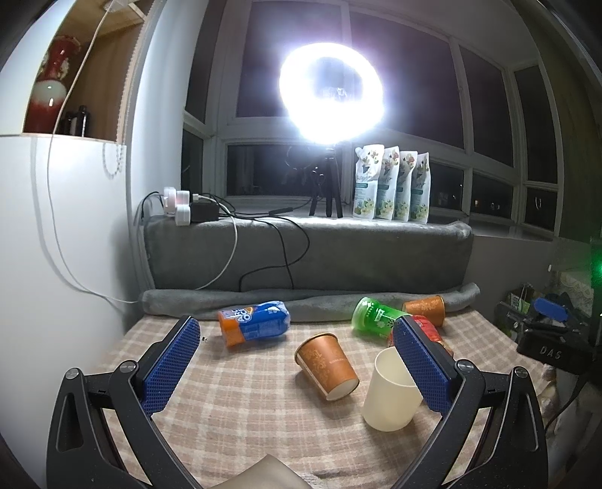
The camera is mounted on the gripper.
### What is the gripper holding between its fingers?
nothing

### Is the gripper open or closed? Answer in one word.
open

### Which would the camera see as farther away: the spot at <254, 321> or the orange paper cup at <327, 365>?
the spot at <254, 321>

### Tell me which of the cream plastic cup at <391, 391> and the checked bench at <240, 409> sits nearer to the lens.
the cream plastic cup

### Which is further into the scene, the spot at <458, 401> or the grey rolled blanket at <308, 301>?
the grey rolled blanket at <308, 301>

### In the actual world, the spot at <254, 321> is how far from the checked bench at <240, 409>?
15.8 centimeters

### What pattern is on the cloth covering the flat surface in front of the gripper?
checked, or plaid

